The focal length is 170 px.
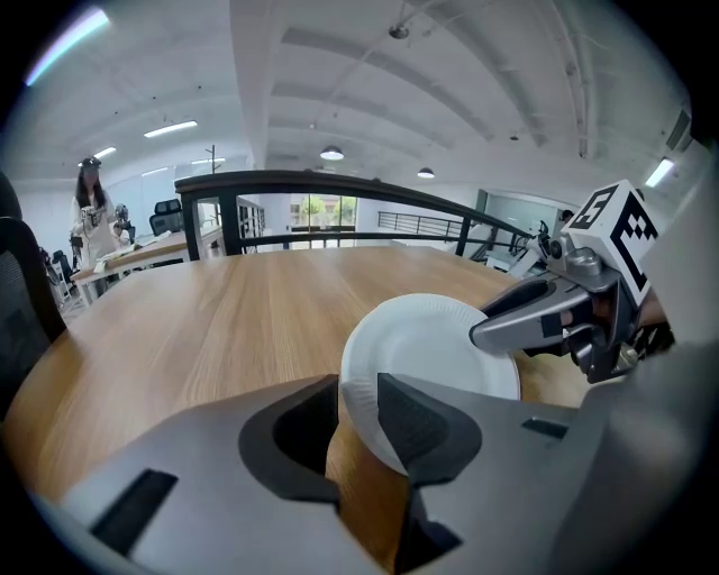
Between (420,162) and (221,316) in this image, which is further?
(420,162)

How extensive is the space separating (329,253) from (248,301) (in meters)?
0.319

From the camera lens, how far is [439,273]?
429 millimetres

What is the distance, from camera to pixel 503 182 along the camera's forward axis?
3.504 m

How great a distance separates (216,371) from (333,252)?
459mm

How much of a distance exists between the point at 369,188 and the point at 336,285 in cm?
55.5

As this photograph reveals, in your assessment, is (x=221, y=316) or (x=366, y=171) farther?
(x=366, y=171)

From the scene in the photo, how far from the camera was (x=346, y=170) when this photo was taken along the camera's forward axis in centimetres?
577.6

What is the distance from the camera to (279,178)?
0.489 m

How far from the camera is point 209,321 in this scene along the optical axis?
0.589ft

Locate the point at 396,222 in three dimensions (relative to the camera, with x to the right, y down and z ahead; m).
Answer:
(1.575, -2.927, 6.983)

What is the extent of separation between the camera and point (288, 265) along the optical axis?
1.276 ft

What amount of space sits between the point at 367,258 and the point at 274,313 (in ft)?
1.088

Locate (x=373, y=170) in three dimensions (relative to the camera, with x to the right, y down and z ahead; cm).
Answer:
(56.6, -484.7, 600.7)

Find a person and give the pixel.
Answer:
[90, 213]

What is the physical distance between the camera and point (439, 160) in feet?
15.130

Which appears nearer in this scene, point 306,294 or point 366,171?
point 306,294

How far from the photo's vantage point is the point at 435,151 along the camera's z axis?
4490 mm
